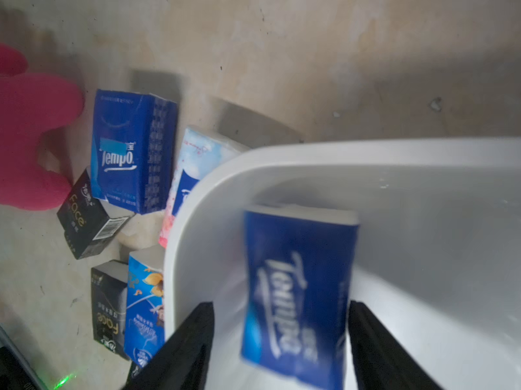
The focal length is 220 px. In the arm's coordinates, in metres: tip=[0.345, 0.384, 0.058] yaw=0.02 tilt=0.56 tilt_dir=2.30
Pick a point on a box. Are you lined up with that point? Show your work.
Box: pixel (135, 119)
Going straight down, the gripper lands at: (272, 315)
Error right in the image: about -0.094 m
Error up in the image: about 0.088 m
Image right, in the arm's axes = (cos(yaw), sin(yaw)) = (cos(0.02), sin(0.02)) = (1.000, 0.020)
Image up, in the arm's axes = (-sin(yaw), cos(yaw)) = (-0.020, 1.000)
Move = error right * image right + error up * image up = -0.094 * (1.000, 0.020) + 0.088 * (-0.020, 1.000) = (-0.096, 0.086) m
Goal = tip + move = (0.345, 0.384) + (-0.096, 0.086) = (0.249, 0.470) m
Distance to move = sqrt((-0.096)^2 + 0.086^2) = 0.129 m
Lined up (within 0.02 m)? 0.129 >= 0.02, so no
